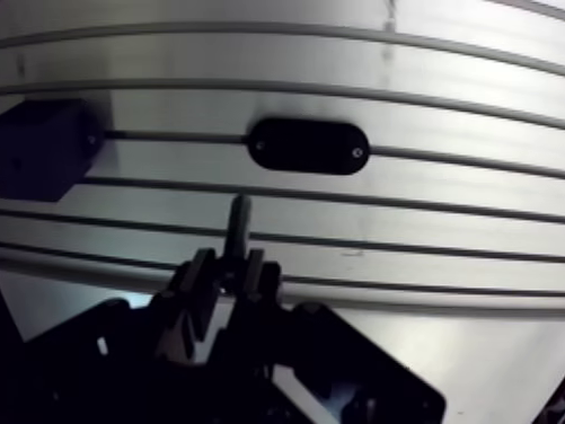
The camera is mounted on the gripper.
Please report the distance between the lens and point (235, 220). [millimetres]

190mm.

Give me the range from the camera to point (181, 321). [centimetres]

13.0cm.

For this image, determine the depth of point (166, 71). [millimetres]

351mm.

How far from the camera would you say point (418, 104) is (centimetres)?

34.7cm.

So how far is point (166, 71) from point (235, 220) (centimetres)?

21.9cm.

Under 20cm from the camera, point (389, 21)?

No.

